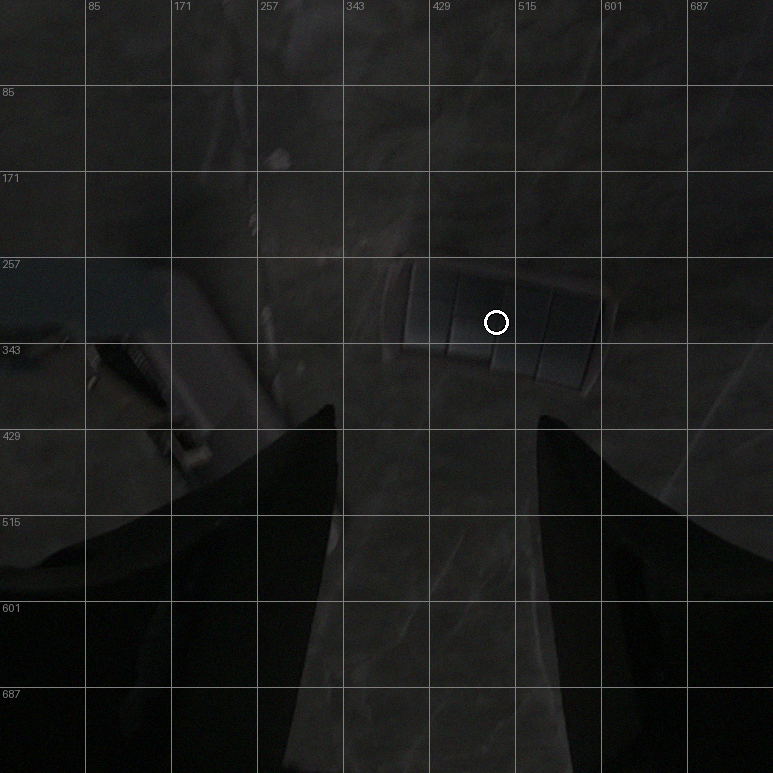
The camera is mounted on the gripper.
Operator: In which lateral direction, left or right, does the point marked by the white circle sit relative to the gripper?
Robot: Right.
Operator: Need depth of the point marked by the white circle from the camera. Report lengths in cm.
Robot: Around 19.2 centimeters.
